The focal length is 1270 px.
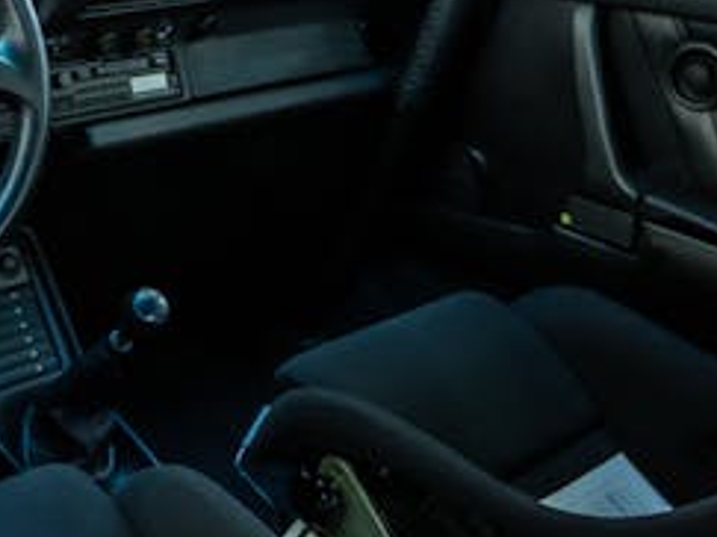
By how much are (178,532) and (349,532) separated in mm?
436

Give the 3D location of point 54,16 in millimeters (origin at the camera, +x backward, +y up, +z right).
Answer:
(-1934, 391, -471)

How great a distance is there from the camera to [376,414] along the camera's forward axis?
1.49m

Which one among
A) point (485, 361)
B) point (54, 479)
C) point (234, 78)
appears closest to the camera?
point (54, 479)

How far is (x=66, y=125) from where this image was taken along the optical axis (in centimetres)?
206

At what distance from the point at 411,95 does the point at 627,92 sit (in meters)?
0.42

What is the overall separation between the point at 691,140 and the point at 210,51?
850mm

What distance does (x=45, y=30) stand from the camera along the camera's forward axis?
1.96 m

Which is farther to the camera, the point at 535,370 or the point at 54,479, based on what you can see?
the point at 535,370

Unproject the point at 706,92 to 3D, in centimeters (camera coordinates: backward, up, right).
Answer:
(-221, 29, 58)

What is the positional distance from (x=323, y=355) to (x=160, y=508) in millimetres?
631

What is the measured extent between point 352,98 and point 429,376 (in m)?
0.83

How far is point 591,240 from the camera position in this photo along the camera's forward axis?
236 centimetres

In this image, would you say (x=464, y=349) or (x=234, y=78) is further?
(x=234, y=78)

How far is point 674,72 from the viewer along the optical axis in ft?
7.36

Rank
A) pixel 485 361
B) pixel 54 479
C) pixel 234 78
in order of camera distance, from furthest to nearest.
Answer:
pixel 234 78, pixel 485 361, pixel 54 479

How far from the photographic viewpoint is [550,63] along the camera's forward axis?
2.38 meters

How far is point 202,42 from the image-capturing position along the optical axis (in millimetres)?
2267

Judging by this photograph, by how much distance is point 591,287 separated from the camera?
239 centimetres

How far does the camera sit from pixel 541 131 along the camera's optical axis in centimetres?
242

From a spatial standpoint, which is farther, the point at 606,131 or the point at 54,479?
the point at 606,131

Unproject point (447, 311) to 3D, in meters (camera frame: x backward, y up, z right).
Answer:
(-1.97, -0.07, 0.13)

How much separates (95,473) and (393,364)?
599 mm
